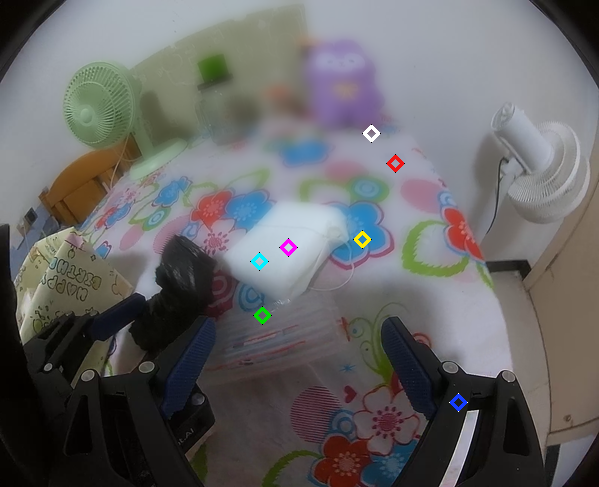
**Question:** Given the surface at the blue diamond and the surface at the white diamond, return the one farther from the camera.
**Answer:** The surface at the white diamond

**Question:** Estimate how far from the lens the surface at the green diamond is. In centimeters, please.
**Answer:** Approx. 16.3 centimeters

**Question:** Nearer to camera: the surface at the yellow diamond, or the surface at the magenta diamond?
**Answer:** The surface at the magenta diamond

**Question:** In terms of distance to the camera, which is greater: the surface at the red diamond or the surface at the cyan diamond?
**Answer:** The surface at the red diamond

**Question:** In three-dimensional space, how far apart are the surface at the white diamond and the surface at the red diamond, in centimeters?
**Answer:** Approx. 11.5 centimeters

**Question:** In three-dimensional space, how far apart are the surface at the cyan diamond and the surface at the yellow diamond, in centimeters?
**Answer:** Approx. 9.0 centimeters

